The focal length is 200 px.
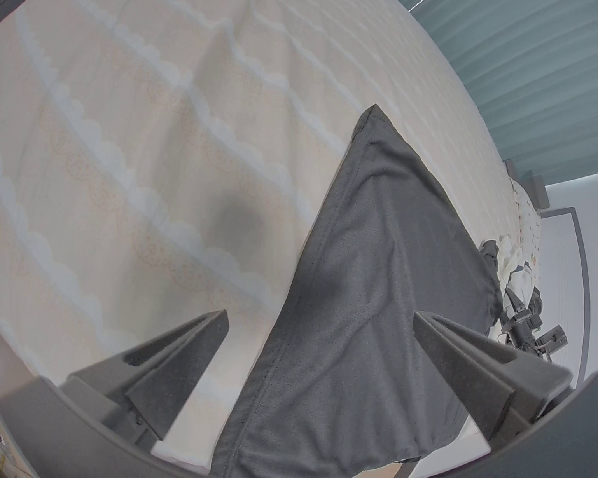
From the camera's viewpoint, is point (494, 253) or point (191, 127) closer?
point (191, 127)

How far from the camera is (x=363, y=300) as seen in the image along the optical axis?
0.17 m

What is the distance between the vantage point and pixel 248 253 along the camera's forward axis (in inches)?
5.50

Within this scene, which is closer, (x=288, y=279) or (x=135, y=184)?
(x=135, y=184)

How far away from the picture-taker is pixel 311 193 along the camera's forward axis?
0.544 feet

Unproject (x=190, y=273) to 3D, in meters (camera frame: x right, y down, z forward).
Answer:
(-0.069, 0.023, 0.121)

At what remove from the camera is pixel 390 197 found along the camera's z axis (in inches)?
7.97

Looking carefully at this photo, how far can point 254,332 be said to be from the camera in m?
0.14

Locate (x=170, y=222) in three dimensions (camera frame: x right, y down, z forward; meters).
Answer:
(-0.081, -0.009, 0.115)

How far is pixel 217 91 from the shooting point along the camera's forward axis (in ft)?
0.43

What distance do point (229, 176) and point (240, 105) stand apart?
0.06 m

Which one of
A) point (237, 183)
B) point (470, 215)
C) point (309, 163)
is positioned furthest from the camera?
point (470, 215)

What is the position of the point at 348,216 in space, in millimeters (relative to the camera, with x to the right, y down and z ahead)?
(44, -19, 173)

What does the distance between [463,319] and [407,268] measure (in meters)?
0.23

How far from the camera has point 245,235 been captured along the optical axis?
140mm

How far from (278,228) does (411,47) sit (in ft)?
2.15

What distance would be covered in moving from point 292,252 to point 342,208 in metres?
0.06

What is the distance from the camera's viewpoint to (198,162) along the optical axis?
0.13m

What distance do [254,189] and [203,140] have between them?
52 millimetres

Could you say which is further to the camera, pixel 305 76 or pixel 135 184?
pixel 305 76

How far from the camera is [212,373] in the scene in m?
0.12

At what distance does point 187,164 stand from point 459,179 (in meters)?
0.47

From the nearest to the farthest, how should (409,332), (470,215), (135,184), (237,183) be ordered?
(135,184) < (237,183) < (409,332) < (470,215)
